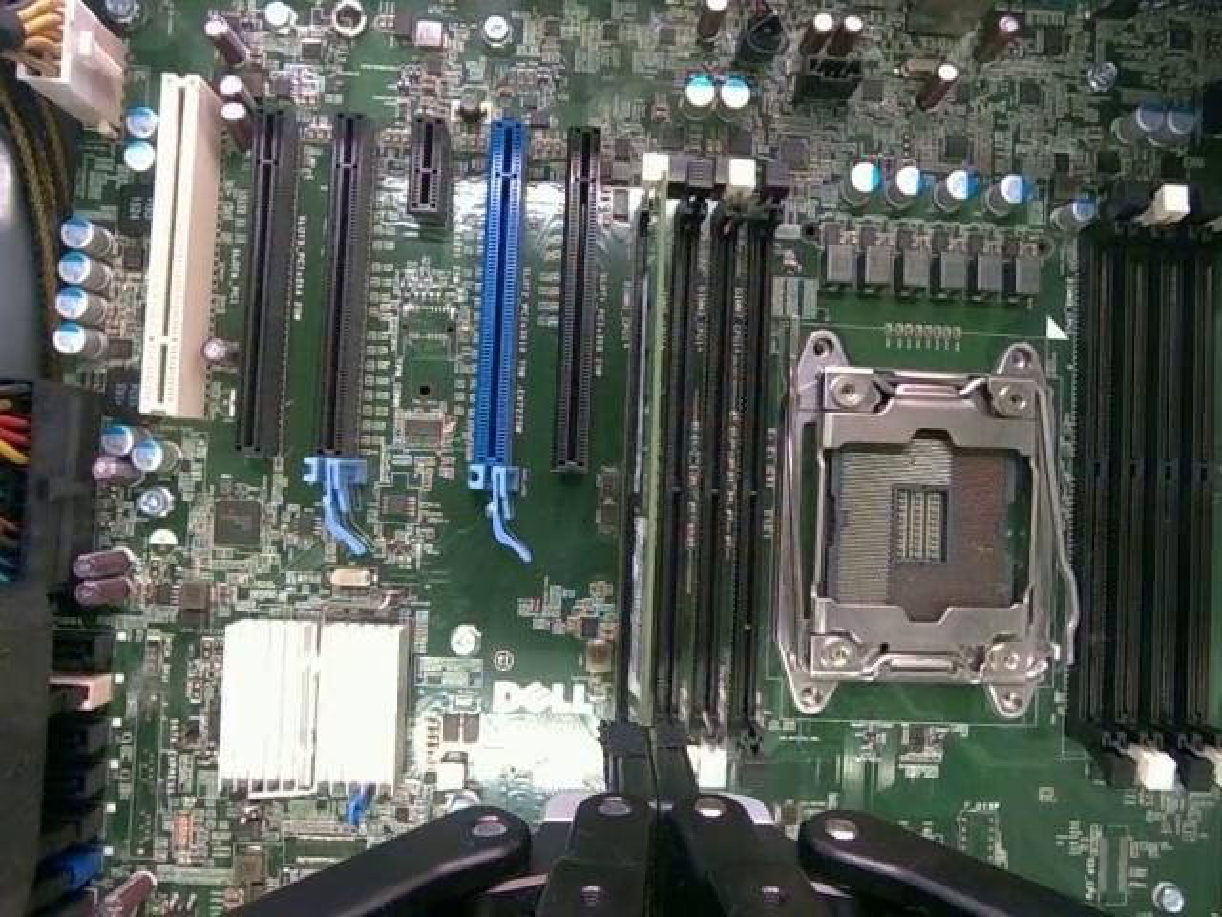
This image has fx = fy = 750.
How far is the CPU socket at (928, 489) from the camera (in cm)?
20.3
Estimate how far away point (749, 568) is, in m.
0.20
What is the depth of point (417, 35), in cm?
20.4
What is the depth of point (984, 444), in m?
0.20
